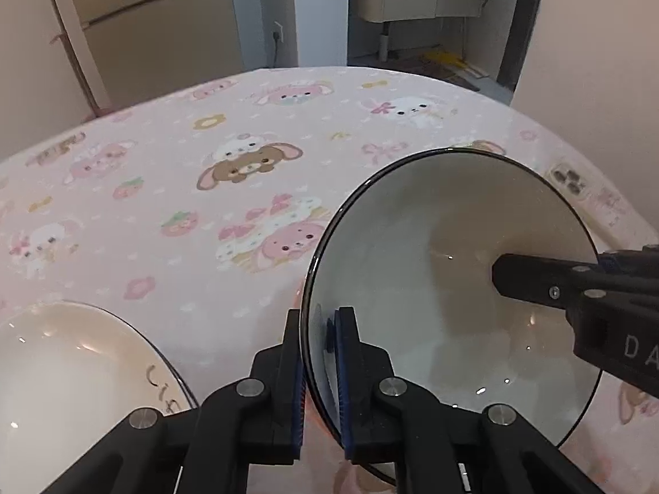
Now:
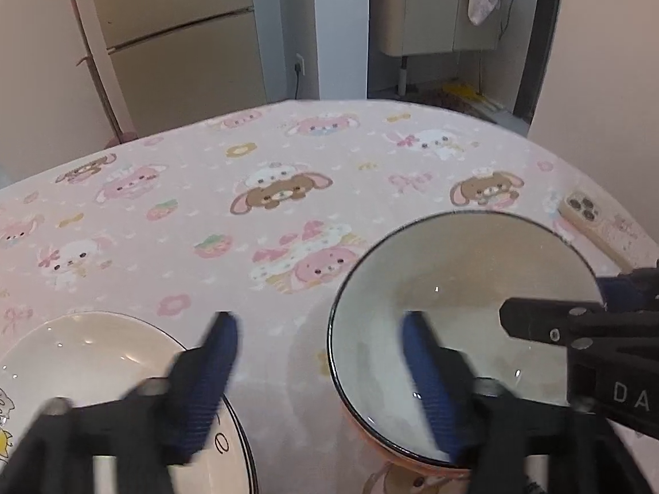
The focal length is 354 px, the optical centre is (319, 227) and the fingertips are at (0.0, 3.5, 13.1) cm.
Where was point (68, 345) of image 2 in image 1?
[29, 339]
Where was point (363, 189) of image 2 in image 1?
[335, 160]
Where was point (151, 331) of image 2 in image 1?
[107, 319]
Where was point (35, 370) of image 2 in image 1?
[4, 365]
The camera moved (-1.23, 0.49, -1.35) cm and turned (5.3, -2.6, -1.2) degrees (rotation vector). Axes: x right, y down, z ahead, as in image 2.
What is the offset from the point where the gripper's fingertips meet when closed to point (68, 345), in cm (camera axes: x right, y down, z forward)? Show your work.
Same point in image 1: (29, 339)
Lens distortion: too large to triangulate
Depth by eye ≈ 18.3 cm
Right of the camera ≈ -16.9 cm
Down from the camera ≈ 8.0 cm
From the fingertips = (right, down, depth) - fingertips = (-16.9, 8.0, 18.3) - (0.0, 3.5, 13.1) = (-16.9, 4.5, 5.2) cm
Is that point where the fingertips would close? no
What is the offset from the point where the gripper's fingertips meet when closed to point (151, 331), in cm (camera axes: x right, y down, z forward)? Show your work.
Same point in image 1: (107, 319)
Lens distortion: too large to triangulate
Depth by eye ≈ 17.7 cm
Right of the camera ≈ -9.5 cm
Down from the camera ≈ 5.9 cm
From the fingertips = (right, down, depth) - fingertips = (-9.5, 5.9, 17.7) - (0.0, 3.5, 13.1) = (-9.5, 2.4, 4.6) cm
Is that point where the fingertips would close? no
